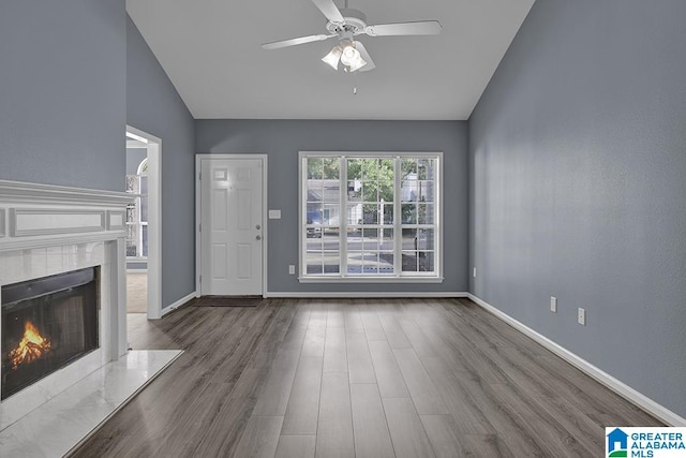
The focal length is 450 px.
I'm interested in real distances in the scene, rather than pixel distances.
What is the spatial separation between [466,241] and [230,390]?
4239mm

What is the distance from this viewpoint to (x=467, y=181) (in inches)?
245

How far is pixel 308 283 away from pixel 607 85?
4255mm

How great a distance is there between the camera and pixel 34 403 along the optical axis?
8.54 feet

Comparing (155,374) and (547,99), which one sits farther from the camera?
(547,99)

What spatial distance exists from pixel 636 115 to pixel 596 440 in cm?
191

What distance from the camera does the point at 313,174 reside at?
248 inches

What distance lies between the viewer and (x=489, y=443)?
7.30 ft

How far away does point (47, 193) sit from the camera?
259cm

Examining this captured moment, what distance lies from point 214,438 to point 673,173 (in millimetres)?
2833

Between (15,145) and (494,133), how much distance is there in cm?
453

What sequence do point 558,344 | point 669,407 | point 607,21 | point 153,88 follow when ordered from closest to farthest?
point 669,407
point 607,21
point 558,344
point 153,88

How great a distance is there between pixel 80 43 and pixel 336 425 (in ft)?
9.72

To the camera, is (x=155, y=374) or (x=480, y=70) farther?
(x=480, y=70)

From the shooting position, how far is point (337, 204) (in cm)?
632

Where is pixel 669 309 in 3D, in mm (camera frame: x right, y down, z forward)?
(1814, 447, 2514)

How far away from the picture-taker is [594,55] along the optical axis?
325 centimetres

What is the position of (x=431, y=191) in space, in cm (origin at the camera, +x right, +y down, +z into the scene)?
(124, -53, 636)

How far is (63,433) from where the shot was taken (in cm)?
229

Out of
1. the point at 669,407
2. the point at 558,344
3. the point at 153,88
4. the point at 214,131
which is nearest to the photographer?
the point at 669,407

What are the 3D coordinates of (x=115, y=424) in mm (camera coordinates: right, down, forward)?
(-1235, 1057, 2451)

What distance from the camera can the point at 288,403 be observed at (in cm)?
270
